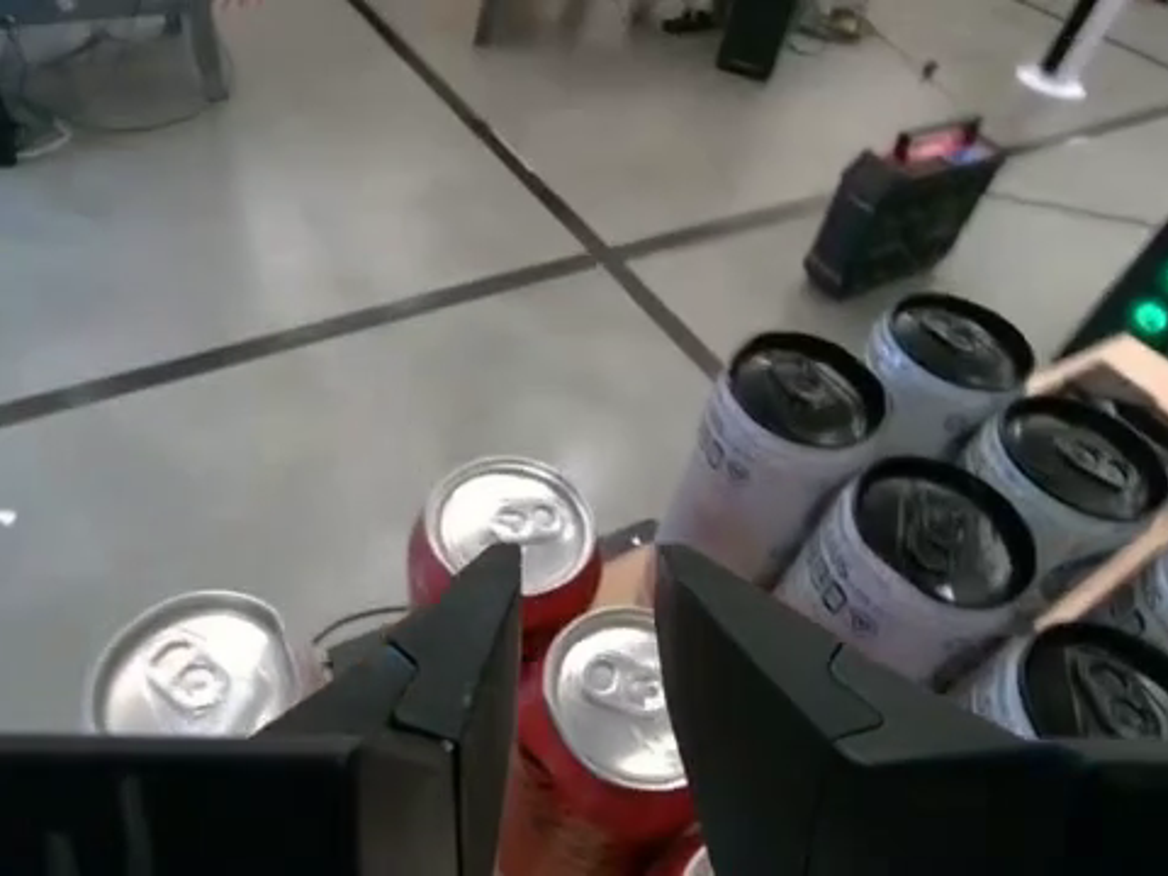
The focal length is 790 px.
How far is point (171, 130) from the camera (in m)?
2.542
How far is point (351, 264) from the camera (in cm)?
217.1
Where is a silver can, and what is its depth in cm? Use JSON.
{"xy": [203, 672], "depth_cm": 21.0}
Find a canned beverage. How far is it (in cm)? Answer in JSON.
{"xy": [796, 405], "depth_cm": 25.9}
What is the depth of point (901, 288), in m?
2.348
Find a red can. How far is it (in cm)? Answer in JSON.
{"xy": [504, 500], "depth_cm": 25.7}
